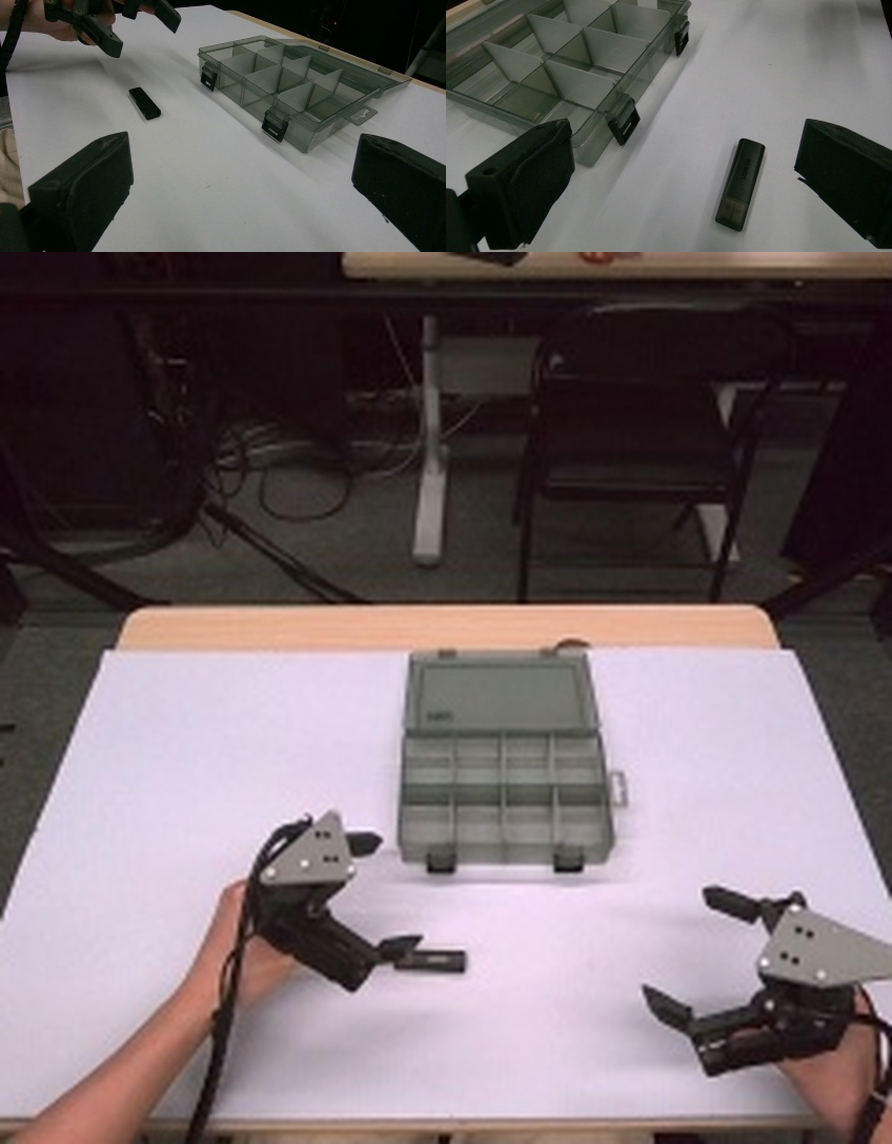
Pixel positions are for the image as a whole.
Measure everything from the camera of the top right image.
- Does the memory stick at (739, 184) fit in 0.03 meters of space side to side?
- Yes
